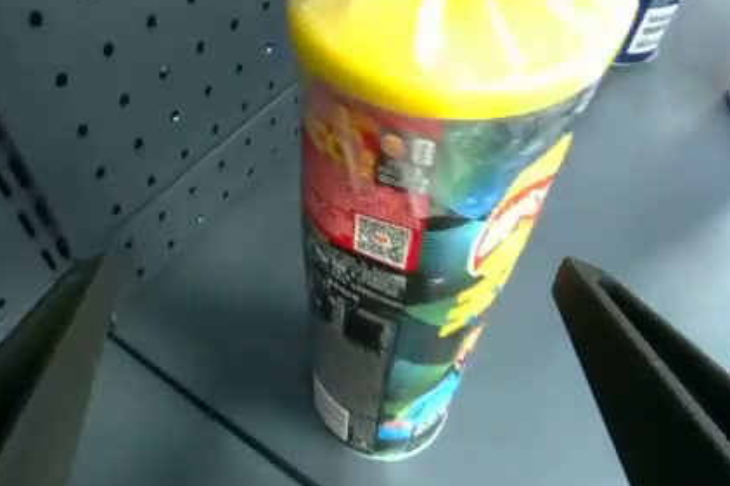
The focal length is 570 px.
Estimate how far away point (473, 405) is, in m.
0.286
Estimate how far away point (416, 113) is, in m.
0.112
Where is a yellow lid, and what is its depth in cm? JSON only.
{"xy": [454, 49], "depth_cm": 10.8}
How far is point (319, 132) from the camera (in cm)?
13.3
